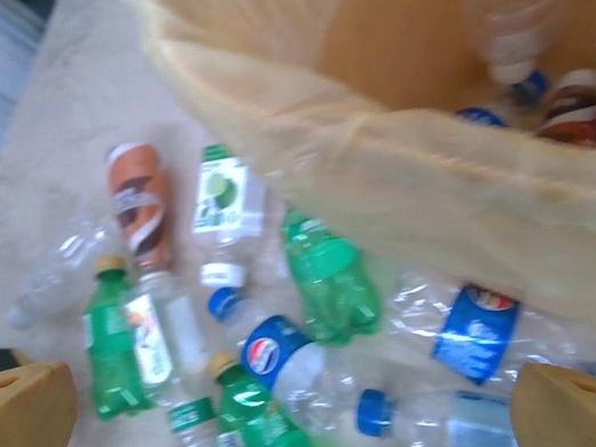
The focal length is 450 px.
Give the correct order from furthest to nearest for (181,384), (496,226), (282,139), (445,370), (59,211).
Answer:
(59,211), (181,384), (445,370), (282,139), (496,226)

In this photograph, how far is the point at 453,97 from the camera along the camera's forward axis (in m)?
0.366

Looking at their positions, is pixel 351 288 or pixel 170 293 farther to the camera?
pixel 170 293

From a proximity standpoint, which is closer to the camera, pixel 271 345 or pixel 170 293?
pixel 271 345

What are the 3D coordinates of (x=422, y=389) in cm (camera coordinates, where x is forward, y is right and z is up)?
(34.8, 9.6, -12.7)

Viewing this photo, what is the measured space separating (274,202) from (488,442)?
0.275 meters

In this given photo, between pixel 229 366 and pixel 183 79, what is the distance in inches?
12.63

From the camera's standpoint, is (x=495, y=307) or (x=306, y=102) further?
(x=495, y=307)

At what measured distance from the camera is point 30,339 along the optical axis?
0.542m

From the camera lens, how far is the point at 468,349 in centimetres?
30.5

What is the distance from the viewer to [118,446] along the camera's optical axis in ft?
1.464

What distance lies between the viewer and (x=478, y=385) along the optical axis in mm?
311

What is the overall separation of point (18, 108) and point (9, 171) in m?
0.114

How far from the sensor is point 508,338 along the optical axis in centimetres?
29.6

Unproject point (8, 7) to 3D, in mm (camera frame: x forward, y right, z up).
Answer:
(719, -472, 352)

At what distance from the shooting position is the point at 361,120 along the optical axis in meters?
0.093

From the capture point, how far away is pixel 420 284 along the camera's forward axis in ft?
1.085

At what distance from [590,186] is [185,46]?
0.320ft

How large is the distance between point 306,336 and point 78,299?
316mm

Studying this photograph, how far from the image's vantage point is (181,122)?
0.543 meters

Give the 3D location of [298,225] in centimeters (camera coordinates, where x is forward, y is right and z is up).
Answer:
(37.6, 0.0, -0.1)

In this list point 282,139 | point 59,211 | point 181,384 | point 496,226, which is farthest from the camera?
point 59,211

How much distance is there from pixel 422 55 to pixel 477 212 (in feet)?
0.908
